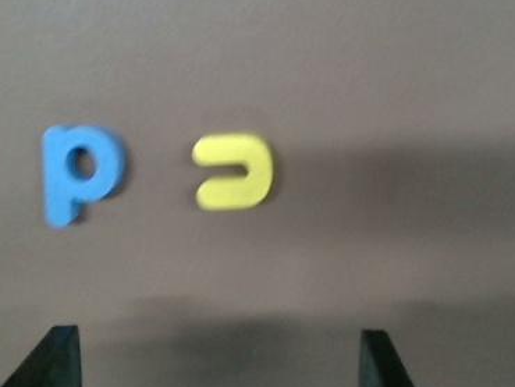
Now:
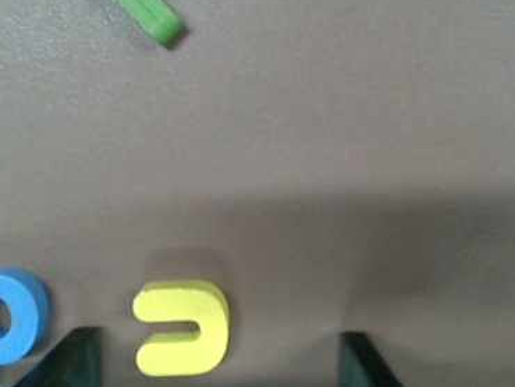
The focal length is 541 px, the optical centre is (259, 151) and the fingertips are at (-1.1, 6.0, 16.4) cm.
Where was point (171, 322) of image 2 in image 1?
[225, 165]
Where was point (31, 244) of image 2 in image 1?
[108, 105]
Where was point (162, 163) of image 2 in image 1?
[213, 35]
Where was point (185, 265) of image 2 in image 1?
[235, 119]
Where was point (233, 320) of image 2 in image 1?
[277, 163]
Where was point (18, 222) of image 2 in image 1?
[97, 86]
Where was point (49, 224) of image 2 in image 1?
[122, 89]
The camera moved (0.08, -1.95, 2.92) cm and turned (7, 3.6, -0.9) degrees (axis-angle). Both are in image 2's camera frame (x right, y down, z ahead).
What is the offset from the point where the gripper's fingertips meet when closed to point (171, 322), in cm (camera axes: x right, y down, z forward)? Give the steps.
Match in image 1: (225, 165)
Lens distortion: small
Without the rotation = (225, 165) rotated by (-7, -3.6, 0.9) degrees = (189, 231)
Disparity in y = 231 - 322 = -91 px
Pixels from centre = 231 - 151 = 80 px
Depth = (focal length * move down - pixels from centre * move ahead) / disparity = (541 * (-1.95) - 80 * 2.92) / (-91) = (-1054.95 - 233.6) / (-91) = -1288.55 / (-91) = 14.2 cm
Right of the camera = (x - centre x) * depth / focal length = (171 - 259) * 14.2 / 541 = -2.3 cm
Down from the camera = (y - centre y) * depth / focal length = (322 - 151) * 14.2 / 541 = 4.5 cm
Offset = (right, down, depth) - fingertips = (-2.3, 4.5, 14.2) - (-1.1, 6.0, 16.4) = (-1.2, -1.5, -2.2) cm
Would the fingertips close on that exact spot? maybe
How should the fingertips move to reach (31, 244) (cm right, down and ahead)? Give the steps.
Match in image 1: (108, 105)
Lens distortion: small
Without the rotation = (108, 105) rotated by (-7, -3.6, 0.9) degrees = (71, 168)
Disparity in y = 168 - 244 = -76 px
Pixels from centre = 168 - 151 = 17 px
Depth = (focal length * move down - pixels from centre * move ahead) / disparity = (541 * (-1.95) - 17 * 2.92) / (-76) = (-1054.95 - 49.64) / (-76) = -1104.59 / (-76) = 14.5 cm
Right of the camera = (x - centre x) * depth / focal length = (31 - 259) * 14.5 / 541 = -6.1 cm
Down from the camera = (y - centre y) * depth / focal length = (244 - 151) * 14.5 / 541 = 2.5 cm
Offset = (right, down, depth) - fingertips = (-6.1, 2.5, 14.5) - (-1.1, 6.0, 16.4) = (-5.0, -3.5, -1.9) cm
Would the fingertips close on that exact spot? no
